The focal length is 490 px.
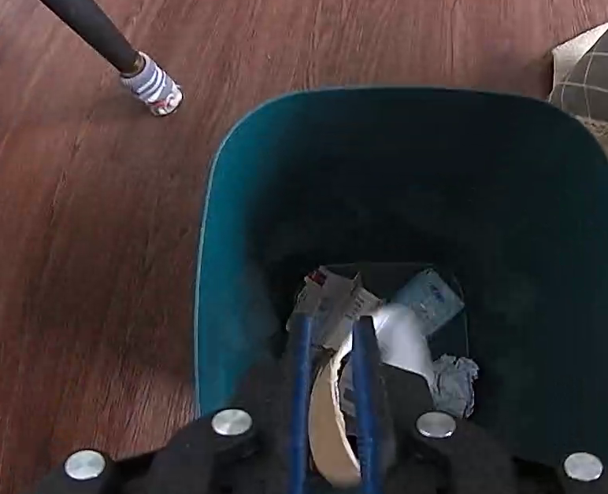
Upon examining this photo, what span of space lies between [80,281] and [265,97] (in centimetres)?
31.7

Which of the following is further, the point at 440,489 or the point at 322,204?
the point at 322,204

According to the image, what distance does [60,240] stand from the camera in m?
0.54

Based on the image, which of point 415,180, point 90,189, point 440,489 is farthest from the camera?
point 90,189

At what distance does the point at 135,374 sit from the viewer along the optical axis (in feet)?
1.62

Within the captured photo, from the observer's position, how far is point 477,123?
0.27 metres

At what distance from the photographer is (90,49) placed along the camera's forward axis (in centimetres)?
63.0

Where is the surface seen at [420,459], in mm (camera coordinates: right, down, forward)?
(19, 37, 75)

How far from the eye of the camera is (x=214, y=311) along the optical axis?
0.24 m

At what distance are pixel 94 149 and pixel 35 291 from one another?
0.640 feet

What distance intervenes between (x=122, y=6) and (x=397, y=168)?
22.70 inches

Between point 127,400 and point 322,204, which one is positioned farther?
point 127,400

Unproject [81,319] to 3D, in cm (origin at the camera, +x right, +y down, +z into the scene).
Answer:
(-25.5, 8.7, 51.2)

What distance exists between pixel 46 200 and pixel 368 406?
0.59 meters

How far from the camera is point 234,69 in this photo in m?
0.60

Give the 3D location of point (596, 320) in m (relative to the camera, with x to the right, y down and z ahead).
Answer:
(0.173, 0.047, 0.249)

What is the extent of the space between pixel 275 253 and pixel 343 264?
0.362 ft

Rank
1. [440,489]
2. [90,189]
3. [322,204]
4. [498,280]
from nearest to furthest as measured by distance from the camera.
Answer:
[440,489]
[322,204]
[498,280]
[90,189]

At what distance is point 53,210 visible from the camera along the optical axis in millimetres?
554

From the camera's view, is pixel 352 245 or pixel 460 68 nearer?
pixel 352 245

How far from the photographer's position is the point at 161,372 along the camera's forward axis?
49.3cm

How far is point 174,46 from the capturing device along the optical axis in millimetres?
620

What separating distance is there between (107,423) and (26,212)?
0.29 m
